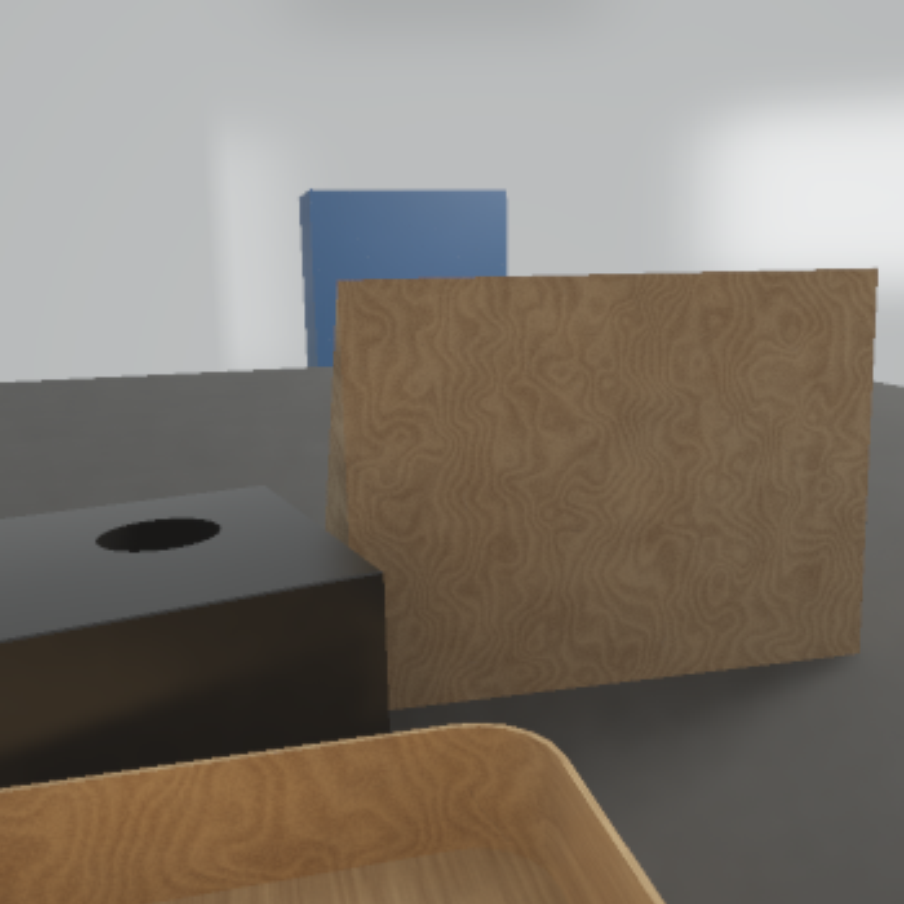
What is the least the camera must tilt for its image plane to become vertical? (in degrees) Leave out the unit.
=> 11
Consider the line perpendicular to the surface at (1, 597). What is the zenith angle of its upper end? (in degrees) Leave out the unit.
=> 0
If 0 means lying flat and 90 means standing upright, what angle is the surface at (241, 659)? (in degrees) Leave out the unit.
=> 90
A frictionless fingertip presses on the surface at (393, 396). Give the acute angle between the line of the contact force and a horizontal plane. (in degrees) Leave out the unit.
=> 0
